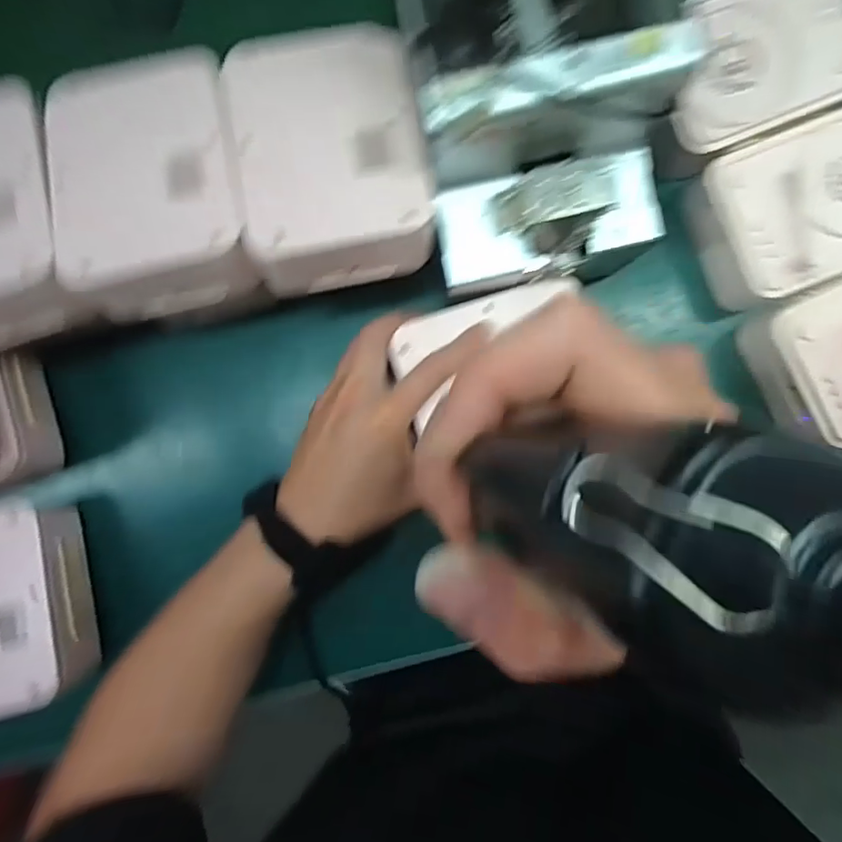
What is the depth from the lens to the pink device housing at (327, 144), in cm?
28.6
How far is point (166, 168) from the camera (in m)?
0.269
